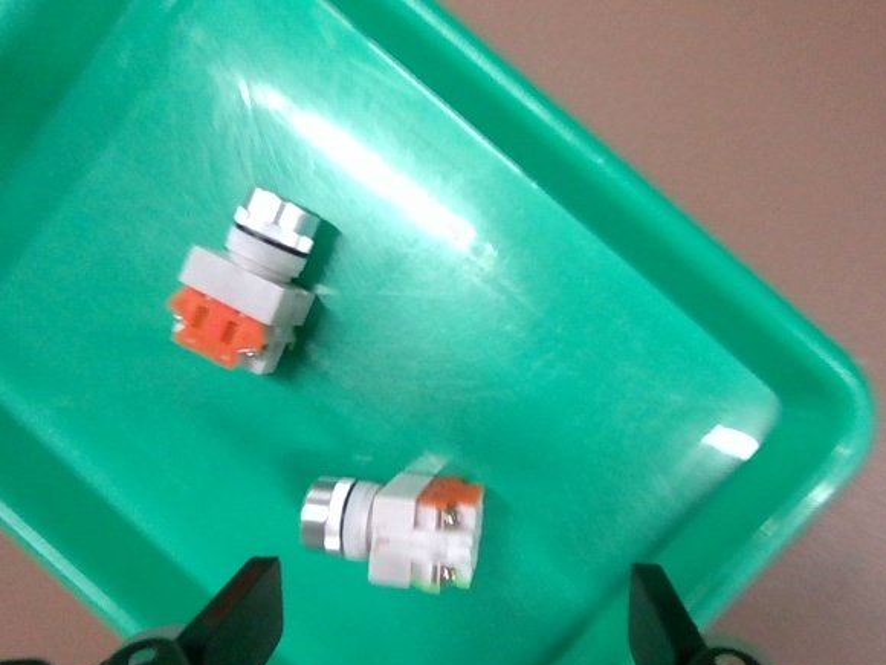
what in-plane offset gets the end effector aligned with the green tray @ (x=640, y=382) in the wrist cam view
Answer in inches. Answer in JSON. Count right and up as positive. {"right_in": 2.6, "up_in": 2.1}
tcp to the green tray @ (x=640, y=382) along the approach axis, how far
Answer in inches. Answer in JSON. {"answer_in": 2.6}
